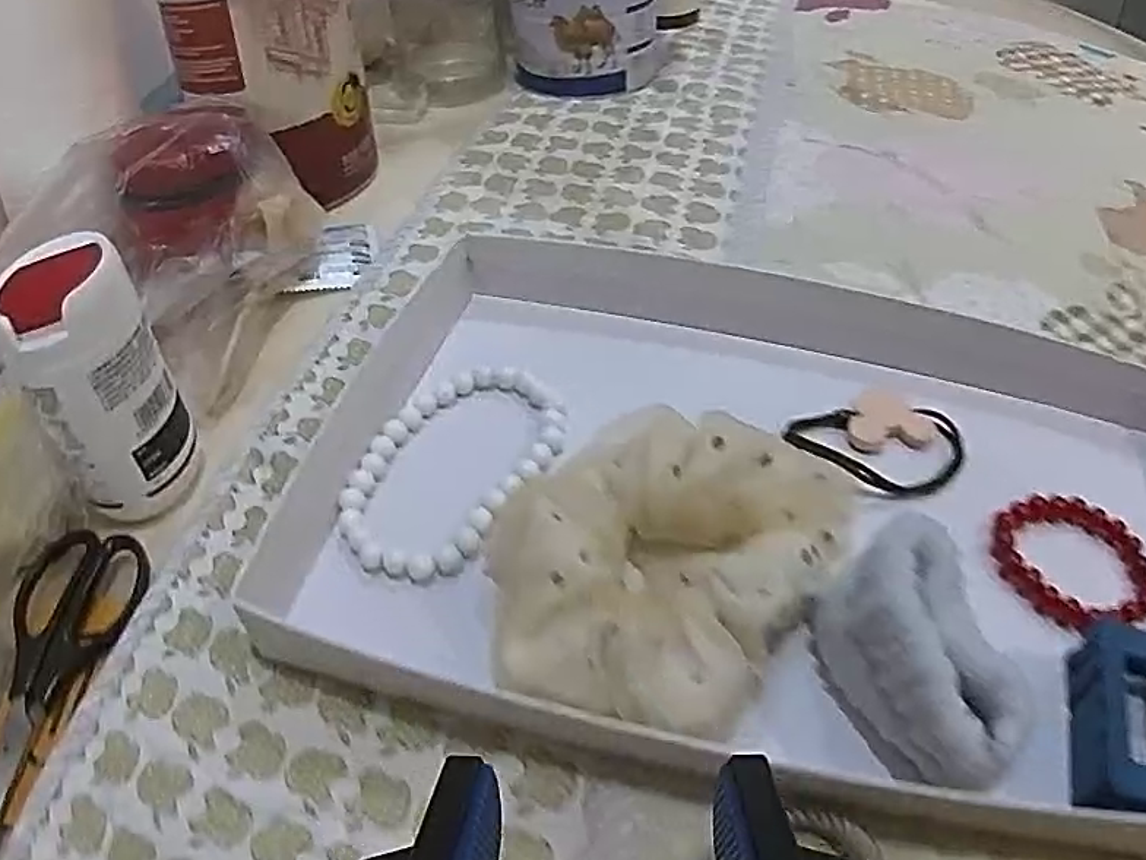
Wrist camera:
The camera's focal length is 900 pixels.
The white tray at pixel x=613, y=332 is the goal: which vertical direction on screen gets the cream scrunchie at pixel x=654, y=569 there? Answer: up
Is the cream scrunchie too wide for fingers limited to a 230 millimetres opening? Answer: No.
